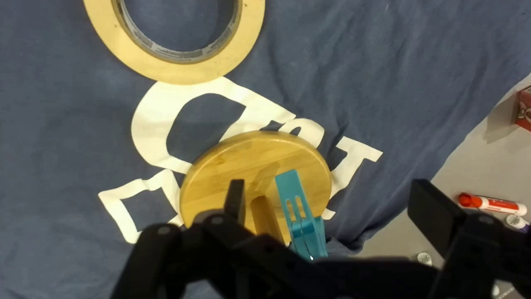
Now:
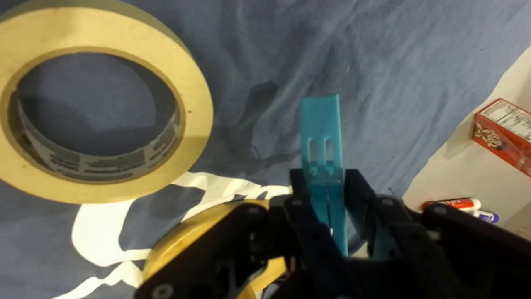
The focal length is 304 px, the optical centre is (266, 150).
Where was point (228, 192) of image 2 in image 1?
[266, 115]
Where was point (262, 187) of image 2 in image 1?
[296, 117]
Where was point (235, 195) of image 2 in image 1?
[271, 121]
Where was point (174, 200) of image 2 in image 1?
[219, 111]
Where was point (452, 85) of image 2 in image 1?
[492, 50]
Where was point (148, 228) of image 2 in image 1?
[192, 137]
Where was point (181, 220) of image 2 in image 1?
[220, 139]
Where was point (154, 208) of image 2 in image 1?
[201, 117]
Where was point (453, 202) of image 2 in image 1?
[494, 200]
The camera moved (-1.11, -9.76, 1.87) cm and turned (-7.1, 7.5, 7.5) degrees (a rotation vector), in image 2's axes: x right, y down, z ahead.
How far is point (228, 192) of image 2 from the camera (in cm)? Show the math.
Match in image 1: (266, 115)
Lens distortion: small
With the camera's turn undone = (266, 115) rotated by (7.1, -7.5, -7.5) degrees = (218, 79)
Shift in y = 79 − 192 = -113 px
Pixels from centre = 79 − 150 = -71 px
Depth = (focal length × move down − pixels from centre × move ahead) / shift = (304 × (-9.76) − (-71) × 1.87) / (-113) = (-2967.04 − (-132.77)) / (-113) = -2834.27 / (-113) = 25.1 cm
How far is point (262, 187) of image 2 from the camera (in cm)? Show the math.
Match in image 1: (296, 117)
Lens distortion: small
With the camera's turn undone = (296, 117) rotated by (7.1, -7.5, -7.5) degrees = (249, 77)
Shift in y = 77 − 187 = -110 px
Pixels from centre = 77 − 150 = -73 px
Depth = (focal length × move down − pixels from centre × move ahead) / shift = (304 × (-9.76) − (-73) × 1.87) / (-110) = (-2967.04 − (-136.51)) / (-110) = -2830.53 / (-110) = 25.7 cm
